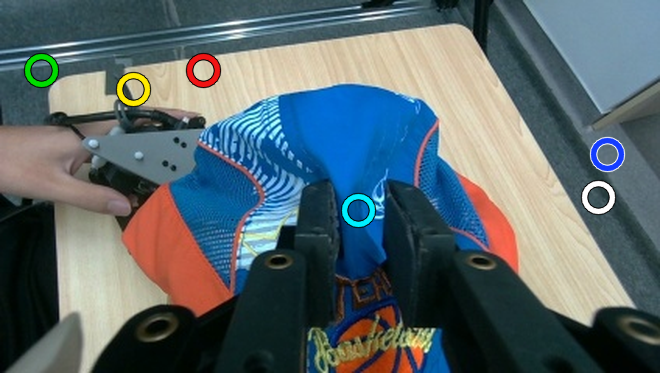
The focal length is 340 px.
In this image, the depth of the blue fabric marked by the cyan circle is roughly 9.0 cm.
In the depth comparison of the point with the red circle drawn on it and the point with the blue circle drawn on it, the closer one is the point with the red circle drawn on it.
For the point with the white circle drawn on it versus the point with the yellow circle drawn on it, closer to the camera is the point with the yellow circle drawn on it.
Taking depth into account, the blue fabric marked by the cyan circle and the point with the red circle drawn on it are 42.0 cm apart.
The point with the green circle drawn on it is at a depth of 110.1 cm.
